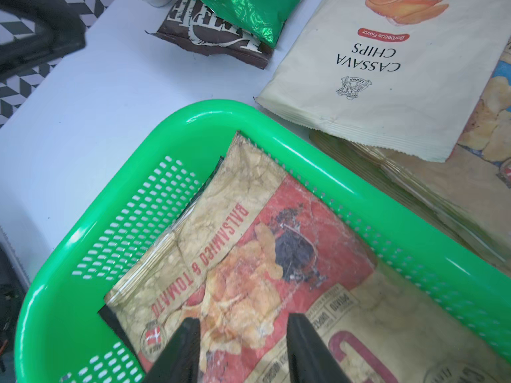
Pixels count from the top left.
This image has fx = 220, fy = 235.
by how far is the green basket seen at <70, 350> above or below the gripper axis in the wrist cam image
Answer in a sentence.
Nudge it 10.3 centimetres down.
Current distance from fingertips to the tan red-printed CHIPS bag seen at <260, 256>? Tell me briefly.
9.6 centimetres away.
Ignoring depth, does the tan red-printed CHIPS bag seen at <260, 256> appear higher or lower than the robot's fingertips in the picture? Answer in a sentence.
In the picture, the tan red-printed CHIPS bag seen at <260, 256> appears higher than the robot's fingertips.
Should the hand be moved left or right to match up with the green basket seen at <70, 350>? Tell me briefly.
Going by the photo, left.
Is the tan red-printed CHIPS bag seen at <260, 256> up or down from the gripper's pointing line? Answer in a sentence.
You'd move down.
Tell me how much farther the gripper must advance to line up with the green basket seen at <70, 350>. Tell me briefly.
About 4.8 centimetres along the axis.
